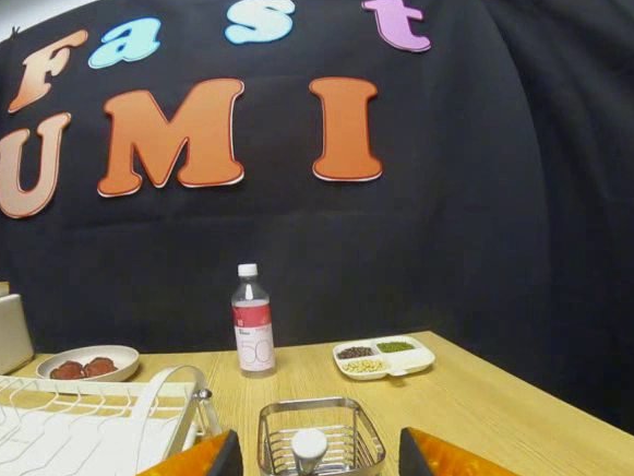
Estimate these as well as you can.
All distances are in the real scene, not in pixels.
spatial distance point (96, 74) to point (88, 70) ... 1.8 inches
closest between point (76, 416) and point (228, 316) ... point (76, 416)
point (156, 44) distance from viewpoint ... 30.1 inches
spatial distance point (228, 316) to point (96, 251) ... 14.2 inches
depth at point (96, 74) ... 29.4 inches
point (88, 70) depth estimate ... 29.3 inches
distance camera to point (22, 364) ... 19.6 inches
